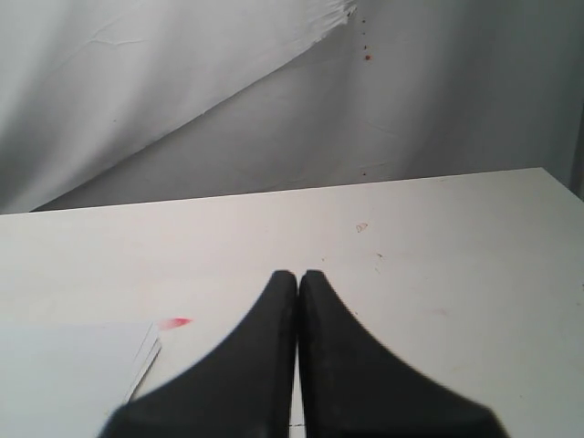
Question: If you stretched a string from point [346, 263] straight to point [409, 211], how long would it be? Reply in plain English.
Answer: Point [409, 211] lies at a distance from point [346, 263] of about 0.139 meters.

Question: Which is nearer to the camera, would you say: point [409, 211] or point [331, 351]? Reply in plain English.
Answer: When point [409, 211] and point [331, 351] are compared by distance to the camera, the closer is point [331, 351].

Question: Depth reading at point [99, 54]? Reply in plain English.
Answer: Point [99, 54] appears at a camera distance of 0.868 meters.

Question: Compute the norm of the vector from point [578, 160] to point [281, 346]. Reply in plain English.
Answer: The segment joining point [578, 160] and point [281, 346] has a length of 1.032 meters.

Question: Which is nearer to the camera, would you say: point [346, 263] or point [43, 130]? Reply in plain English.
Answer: Of point [346, 263] and point [43, 130], the shallower in depth is point [346, 263].

